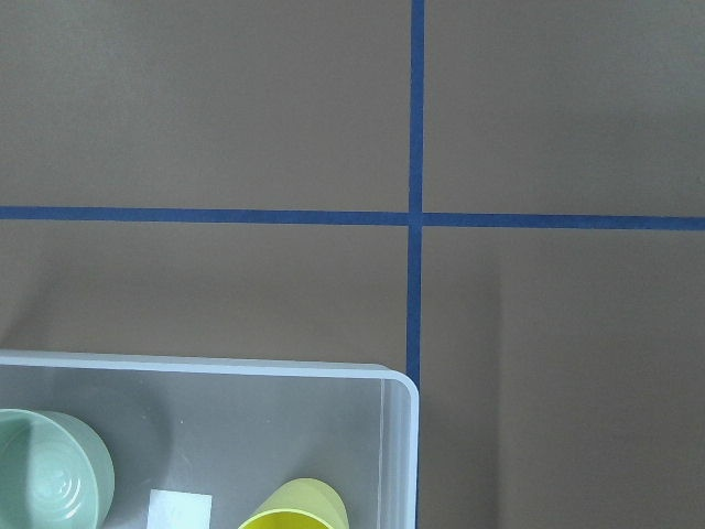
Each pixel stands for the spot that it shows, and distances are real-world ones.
Q: need distance the spot at column 429, row 269 to the spot at column 302, row 107
A: I get 15.3 centimeters.
Q: If you stretched a string from the spot at column 546, row 218 straight to the spot at column 358, row 203, how long would it be?
A: About 13.7 centimeters, straight-line.
Q: Camera-to-spot at column 302, row 107 range?
A: It's about 38.4 centimeters away.
Q: Checking: how far is the spot at column 469, row 503 from my camera right now?
A: 36.1 centimeters from the camera.
Q: Along the viewing direction, how far away is the spot at column 599, row 54?
A: It's 37.8 centimeters away.
